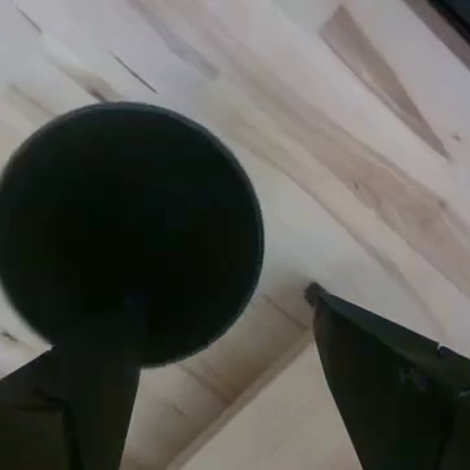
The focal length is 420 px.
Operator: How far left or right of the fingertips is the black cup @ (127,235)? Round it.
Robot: 3 centimeters to the left
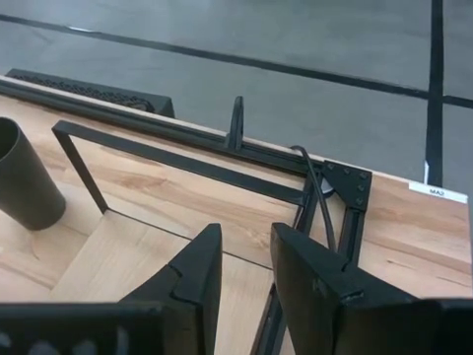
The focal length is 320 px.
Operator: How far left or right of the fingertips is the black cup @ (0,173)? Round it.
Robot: 22 centimeters to the left
